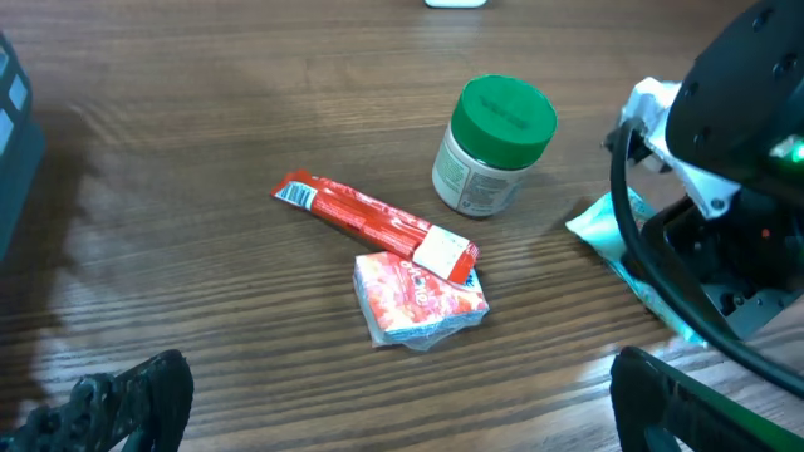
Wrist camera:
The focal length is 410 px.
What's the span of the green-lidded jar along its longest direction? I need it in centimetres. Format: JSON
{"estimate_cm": 10.0}

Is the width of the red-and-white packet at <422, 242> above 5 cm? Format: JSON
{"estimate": false}

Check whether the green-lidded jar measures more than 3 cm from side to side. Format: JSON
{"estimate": true}

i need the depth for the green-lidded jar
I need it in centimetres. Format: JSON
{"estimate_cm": 25.1}

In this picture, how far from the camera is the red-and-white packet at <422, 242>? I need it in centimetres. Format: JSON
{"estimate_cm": 25.2}

